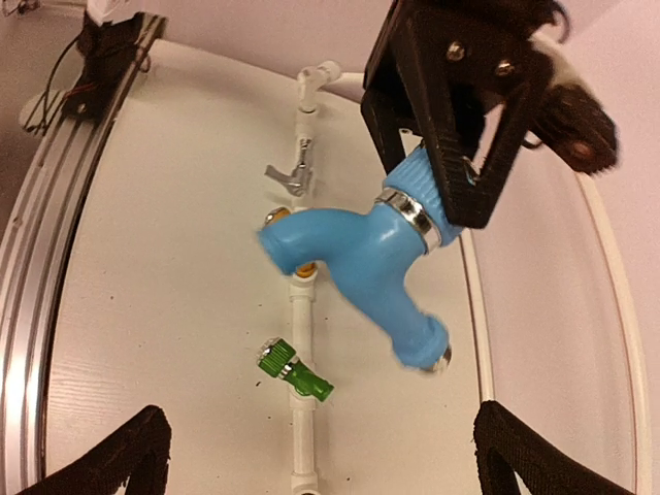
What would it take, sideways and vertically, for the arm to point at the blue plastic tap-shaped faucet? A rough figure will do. Just 2 centimeters right and 3 centimeters up.
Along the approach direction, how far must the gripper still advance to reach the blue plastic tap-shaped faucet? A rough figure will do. 6 centimeters in the pointing direction.
